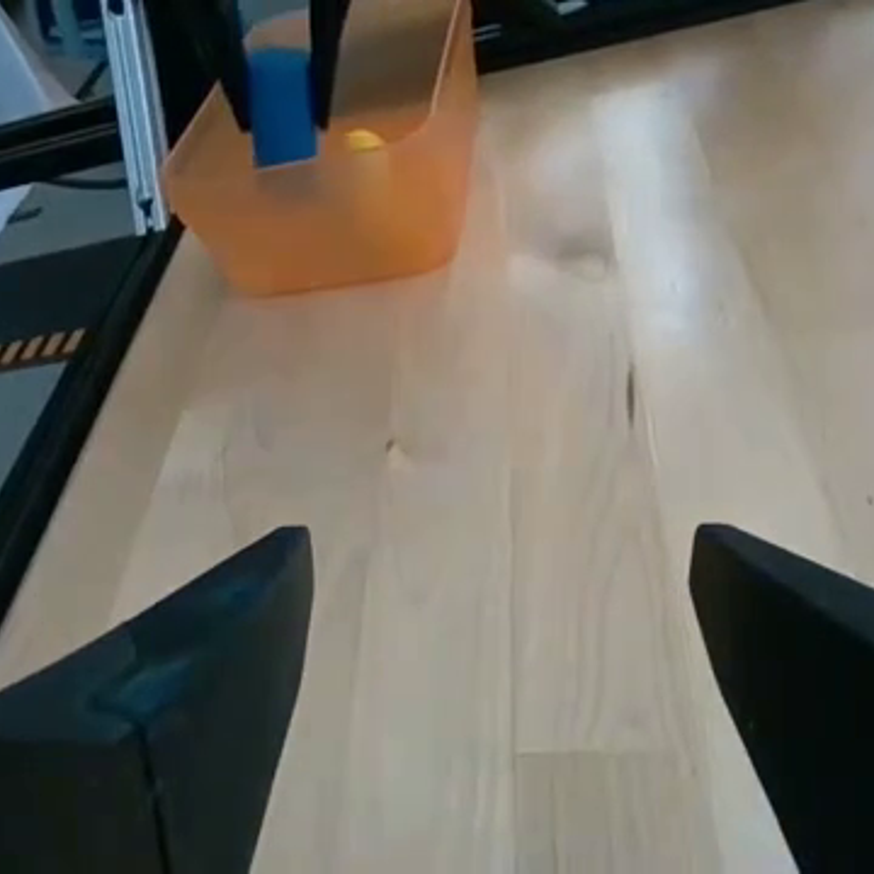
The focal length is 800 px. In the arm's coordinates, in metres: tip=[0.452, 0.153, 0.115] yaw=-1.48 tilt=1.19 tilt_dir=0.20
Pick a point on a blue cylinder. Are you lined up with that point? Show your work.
Blue cylinder: pixel (277, 103)
Going straight down, the gripper lands at: (607, 863)
Offset right in the picture: about -0.080 m
Offset up in the picture: about 0.275 m
Picture right, in the arm's axes = (cos(yaw), sin(yaw)) = (cos(-1.48), sin(-1.48)) = (0.091, -0.996)
Picture up, in the arm's axes = (-sin(yaw), cos(yaw)) = (0.996, 0.091)
Move = offset right * picture right + offset up * picture up = -0.080 * (0.091, -0.996) + 0.275 * (0.996, 0.091) = (0.267, 0.105) m
Goal = tip + move = (0.452, 0.153) + (0.267, 0.105) = (0.719, 0.258) m
Distance to move = sqrt(0.267^2 + 0.105^2) = 0.287 m
Lined up (within 0.02 m)? 0.287 >= 0.02, so no
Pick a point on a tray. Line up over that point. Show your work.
Tray: pixel (343, 207)
Going straight down, the gripper lands at: (607, 863)
Offset right in the picture: about -0.064 m
Offset up in the picture: about 0.249 m
Picture right, in the arm's axes = (cos(yaw), sin(yaw)) = (cos(-1.48), sin(-1.48)) = (0.091, -0.996)
Picture up, in the arm's axes = (-sin(yaw), cos(yaw)) = (0.996, 0.091)
Move = offset right * picture right + offset up * picture up = -0.064 * (0.091, -0.996) + 0.249 * (0.996, 0.091) = (0.242, 0.086) m
Goal = tip + move = (0.452, 0.153) + (0.242, 0.086) = (0.694, 0.239) m
Distance to move = sqrt(0.242^2 + 0.086^2) = 0.257 m
Already lined up (within 0.02 m)? 0.257 >= 0.02, so no
